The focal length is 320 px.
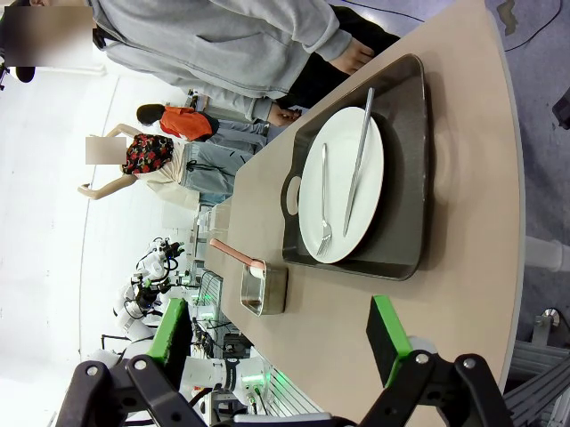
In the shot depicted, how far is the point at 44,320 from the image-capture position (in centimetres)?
373.6

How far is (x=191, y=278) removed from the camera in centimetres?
409.4

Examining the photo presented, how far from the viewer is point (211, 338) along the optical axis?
7.039ft

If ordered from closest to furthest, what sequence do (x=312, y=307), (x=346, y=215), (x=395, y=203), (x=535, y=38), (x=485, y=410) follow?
(x=485, y=410)
(x=395, y=203)
(x=346, y=215)
(x=312, y=307)
(x=535, y=38)

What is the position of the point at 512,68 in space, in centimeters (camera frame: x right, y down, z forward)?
(92.2, -61.5, 97.9)

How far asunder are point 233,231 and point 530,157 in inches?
46.01

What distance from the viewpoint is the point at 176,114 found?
392.1 centimetres

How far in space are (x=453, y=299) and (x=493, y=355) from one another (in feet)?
0.253

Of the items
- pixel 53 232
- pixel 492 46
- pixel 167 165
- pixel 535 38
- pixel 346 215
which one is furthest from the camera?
pixel 53 232

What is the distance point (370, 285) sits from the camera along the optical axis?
434 mm

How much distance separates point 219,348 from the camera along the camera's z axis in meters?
2.124

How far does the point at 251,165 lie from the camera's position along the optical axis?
113.6 cm

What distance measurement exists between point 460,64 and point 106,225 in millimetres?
4941

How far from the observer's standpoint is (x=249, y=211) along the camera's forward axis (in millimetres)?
1064

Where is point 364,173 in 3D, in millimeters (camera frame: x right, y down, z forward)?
(114, -66, 457)

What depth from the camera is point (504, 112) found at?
10.13 inches

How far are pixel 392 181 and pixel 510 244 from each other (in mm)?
197

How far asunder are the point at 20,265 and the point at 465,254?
17.701 feet

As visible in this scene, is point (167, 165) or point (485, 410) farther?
point (167, 165)

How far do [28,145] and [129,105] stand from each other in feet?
5.989

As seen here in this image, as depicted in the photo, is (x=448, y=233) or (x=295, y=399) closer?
(x=448, y=233)

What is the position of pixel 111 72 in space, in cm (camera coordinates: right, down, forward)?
(-287.2, -242.1, 440.9)

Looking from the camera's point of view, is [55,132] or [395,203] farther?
[55,132]
